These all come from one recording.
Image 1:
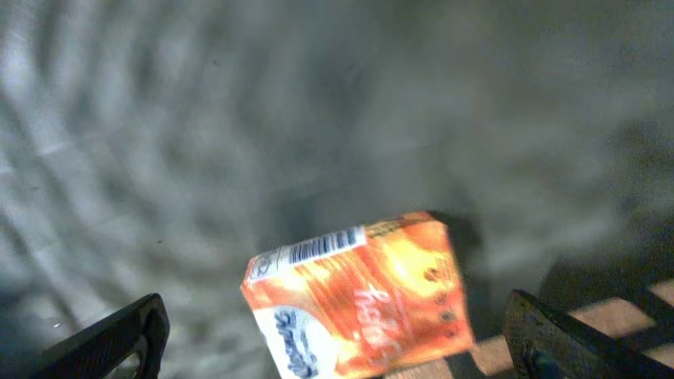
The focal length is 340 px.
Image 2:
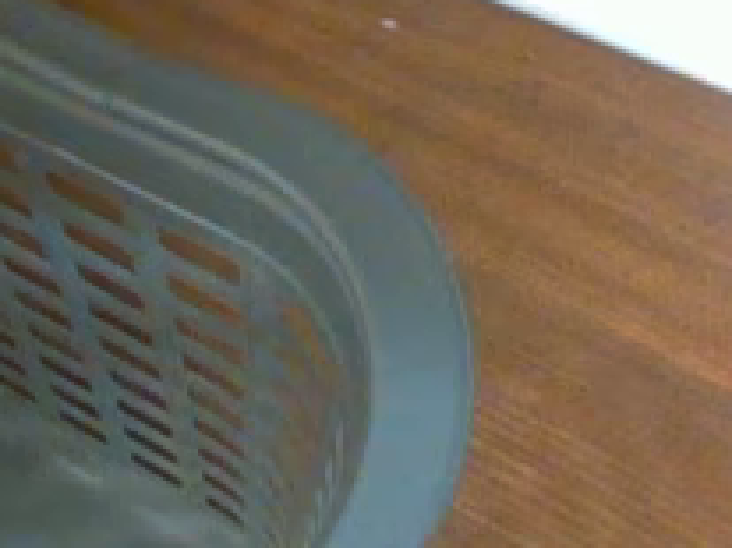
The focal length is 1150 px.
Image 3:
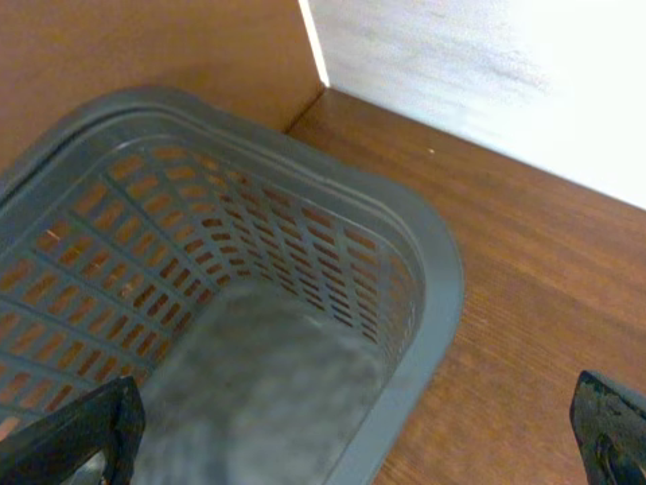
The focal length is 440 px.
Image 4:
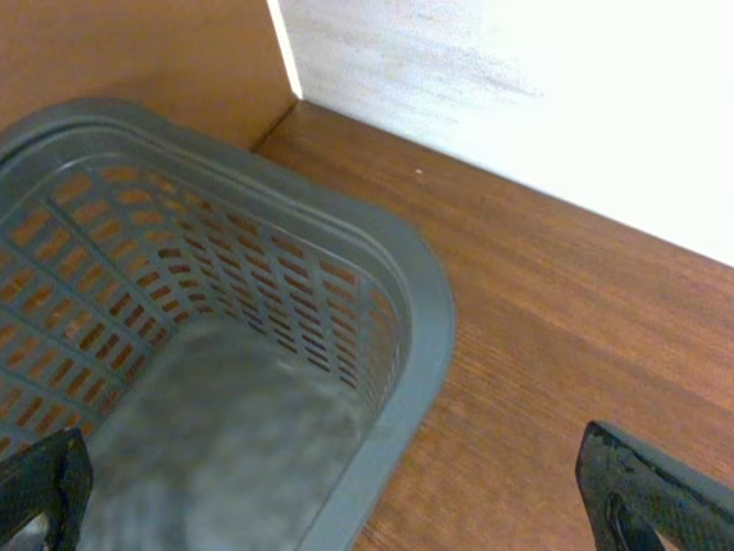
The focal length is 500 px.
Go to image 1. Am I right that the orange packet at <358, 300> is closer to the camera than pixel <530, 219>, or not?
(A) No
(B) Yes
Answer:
(B)
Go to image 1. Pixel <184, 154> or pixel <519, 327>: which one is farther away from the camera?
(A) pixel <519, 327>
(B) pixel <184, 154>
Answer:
(B)
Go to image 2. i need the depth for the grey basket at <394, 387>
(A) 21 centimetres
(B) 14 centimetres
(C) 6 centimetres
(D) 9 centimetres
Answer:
(A)
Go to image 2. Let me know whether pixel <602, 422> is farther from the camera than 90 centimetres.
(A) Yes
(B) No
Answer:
(B)
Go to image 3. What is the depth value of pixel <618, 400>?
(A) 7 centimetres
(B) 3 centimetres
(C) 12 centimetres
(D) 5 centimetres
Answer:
(A)
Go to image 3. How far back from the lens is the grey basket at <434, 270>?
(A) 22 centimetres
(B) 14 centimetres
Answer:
(A)
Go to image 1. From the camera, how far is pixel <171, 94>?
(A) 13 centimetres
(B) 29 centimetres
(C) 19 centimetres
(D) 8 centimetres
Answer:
(A)
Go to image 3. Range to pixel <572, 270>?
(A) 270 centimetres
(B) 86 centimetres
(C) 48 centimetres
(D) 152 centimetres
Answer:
(C)
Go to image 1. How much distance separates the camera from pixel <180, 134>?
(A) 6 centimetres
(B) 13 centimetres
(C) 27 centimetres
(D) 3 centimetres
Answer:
(B)
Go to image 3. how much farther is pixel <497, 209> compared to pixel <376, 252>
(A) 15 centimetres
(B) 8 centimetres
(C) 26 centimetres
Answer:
(C)
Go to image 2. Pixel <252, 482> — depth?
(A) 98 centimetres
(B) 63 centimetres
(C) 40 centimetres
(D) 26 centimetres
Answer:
(C)
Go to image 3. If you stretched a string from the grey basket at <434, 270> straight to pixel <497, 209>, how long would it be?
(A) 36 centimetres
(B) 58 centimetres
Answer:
(A)
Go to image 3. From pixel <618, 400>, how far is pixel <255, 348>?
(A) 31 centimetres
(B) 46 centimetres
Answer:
(B)
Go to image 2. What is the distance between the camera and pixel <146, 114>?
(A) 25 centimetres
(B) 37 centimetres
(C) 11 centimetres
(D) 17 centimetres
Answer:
(A)
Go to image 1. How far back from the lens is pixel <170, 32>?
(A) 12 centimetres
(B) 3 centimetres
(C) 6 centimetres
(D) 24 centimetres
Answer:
(A)
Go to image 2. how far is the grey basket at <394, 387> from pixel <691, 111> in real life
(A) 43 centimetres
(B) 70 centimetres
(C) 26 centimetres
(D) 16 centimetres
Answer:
(A)
